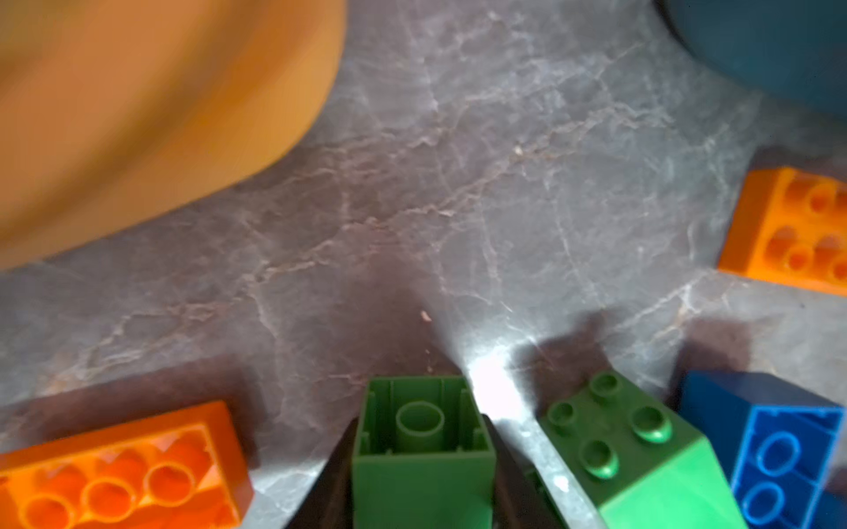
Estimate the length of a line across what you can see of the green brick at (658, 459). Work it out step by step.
Physical span ≈ 3.1 cm
Edges: (594, 502), (700, 432)
Apparent span = √((700 − 594)² + (502 − 432)²) = 127 px
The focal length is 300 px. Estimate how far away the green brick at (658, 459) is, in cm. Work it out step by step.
Depth = focal length × physical span / apparent span = 300 × 3.1 / 127 = 7.3 cm
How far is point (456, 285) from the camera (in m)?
0.093
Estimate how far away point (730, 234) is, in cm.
9.8
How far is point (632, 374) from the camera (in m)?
0.104
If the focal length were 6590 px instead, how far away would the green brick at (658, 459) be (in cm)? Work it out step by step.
Depth = focal length × physical span / apparent span = 6590 × 3.1 / 127 = 160.9 cm
